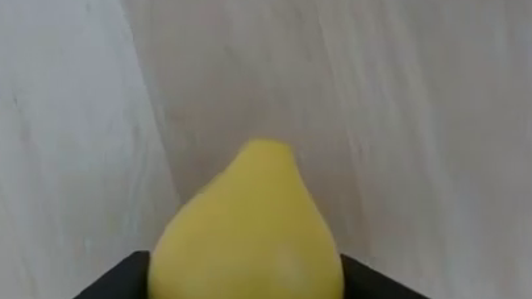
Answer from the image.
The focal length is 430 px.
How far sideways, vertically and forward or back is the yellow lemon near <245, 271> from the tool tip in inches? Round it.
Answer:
Left by 0 in, up by 1 in, back by 1 in.
